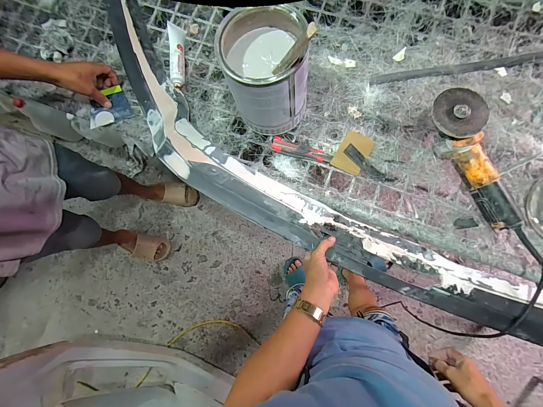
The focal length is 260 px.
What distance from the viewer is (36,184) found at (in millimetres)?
655

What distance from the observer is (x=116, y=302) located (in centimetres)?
138.0

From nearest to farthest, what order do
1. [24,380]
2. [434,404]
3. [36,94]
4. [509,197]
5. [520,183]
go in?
[434,404]
[509,197]
[520,183]
[36,94]
[24,380]

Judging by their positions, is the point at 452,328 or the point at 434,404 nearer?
the point at 434,404

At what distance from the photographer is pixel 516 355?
1.19m

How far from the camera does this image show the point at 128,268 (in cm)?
139.9

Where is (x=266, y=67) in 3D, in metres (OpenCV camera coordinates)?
(-0.009, -0.270, 0.518)

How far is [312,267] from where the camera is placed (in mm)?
486

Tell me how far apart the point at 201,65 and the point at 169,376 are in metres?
1.41

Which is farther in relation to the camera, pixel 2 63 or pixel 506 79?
pixel 506 79

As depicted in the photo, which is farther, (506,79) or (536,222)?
(506,79)

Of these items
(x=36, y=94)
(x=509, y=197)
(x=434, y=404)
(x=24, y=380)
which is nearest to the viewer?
(x=434, y=404)

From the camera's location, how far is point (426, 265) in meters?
0.51

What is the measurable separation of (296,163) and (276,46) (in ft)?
0.81

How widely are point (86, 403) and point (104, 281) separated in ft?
1.76

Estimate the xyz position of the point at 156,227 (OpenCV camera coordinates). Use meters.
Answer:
(-0.625, 0.128, 1.414)

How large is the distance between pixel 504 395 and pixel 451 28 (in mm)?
1496

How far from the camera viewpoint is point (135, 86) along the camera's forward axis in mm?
666

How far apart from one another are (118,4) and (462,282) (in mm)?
1043

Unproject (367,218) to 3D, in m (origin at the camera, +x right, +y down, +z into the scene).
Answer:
(0.214, 0.033, 0.579)

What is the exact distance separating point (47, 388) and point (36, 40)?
1184mm

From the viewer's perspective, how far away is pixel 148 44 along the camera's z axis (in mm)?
696

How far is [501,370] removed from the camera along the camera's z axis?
1174 millimetres
